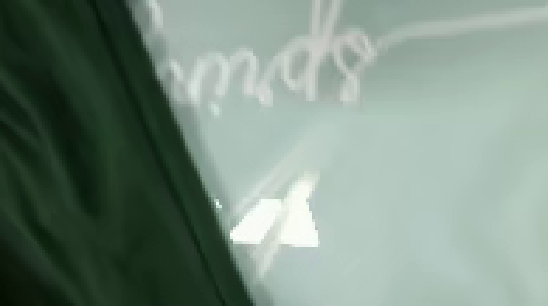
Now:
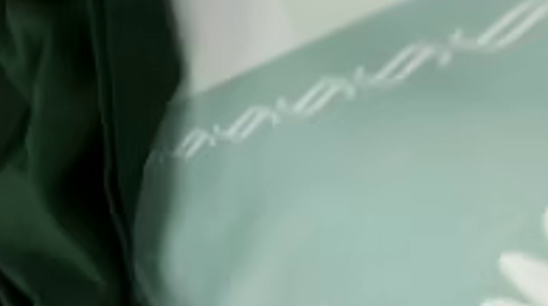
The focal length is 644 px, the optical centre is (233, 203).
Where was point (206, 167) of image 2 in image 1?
out of view
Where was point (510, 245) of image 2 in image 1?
out of view
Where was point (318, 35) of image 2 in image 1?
out of view
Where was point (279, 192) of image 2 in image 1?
out of view
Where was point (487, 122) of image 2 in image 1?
out of view
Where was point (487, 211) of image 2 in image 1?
out of view
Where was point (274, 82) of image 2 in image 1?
out of view
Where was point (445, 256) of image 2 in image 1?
out of view
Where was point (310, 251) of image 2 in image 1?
out of view
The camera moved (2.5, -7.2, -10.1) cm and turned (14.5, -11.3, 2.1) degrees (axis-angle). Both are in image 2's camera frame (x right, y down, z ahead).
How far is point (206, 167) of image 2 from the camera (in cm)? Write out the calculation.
In image 1: out of view, so can't triangulate
Depth by eye: about 28.6 cm
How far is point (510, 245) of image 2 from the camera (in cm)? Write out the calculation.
In image 1: out of view, so can't triangulate
Depth by eye: about 21.2 cm
